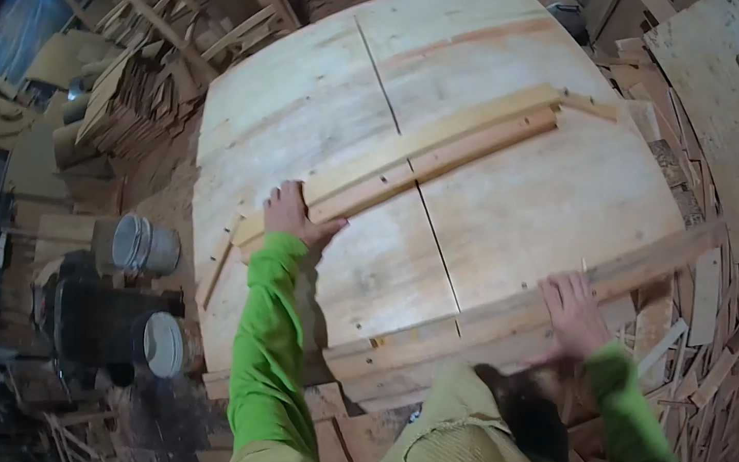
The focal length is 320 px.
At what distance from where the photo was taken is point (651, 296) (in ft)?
2.572

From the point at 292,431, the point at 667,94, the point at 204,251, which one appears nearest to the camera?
the point at 292,431

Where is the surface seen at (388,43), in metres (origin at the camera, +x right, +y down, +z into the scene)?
(0.029, -0.439, 0.645)

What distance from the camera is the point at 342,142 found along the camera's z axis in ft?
1.931

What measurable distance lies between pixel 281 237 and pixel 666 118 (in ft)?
4.667

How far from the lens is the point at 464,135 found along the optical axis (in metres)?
0.487

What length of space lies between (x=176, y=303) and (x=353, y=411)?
1.540 m

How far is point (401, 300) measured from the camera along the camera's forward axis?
48.1cm

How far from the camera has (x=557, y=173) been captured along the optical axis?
1.516 ft

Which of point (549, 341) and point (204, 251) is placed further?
point (204, 251)

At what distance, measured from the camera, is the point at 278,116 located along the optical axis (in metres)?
0.666

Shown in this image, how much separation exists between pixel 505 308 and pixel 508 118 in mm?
313

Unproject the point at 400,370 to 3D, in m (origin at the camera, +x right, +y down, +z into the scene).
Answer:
(0.043, 0.206, 0.436)

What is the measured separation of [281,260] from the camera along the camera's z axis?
45.2cm

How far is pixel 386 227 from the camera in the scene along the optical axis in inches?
20.47

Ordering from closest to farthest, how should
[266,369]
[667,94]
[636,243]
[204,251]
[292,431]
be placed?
[292,431], [266,369], [636,243], [204,251], [667,94]

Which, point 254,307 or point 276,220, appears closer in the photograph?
point 254,307

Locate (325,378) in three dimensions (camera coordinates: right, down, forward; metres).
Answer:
(-0.078, 0.235, 0.470)

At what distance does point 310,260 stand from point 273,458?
35.9 cm

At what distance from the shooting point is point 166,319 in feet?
3.694

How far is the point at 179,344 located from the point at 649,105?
84.92 inches

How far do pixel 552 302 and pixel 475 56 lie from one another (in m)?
0.504

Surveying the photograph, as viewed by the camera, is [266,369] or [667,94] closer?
[266,369]
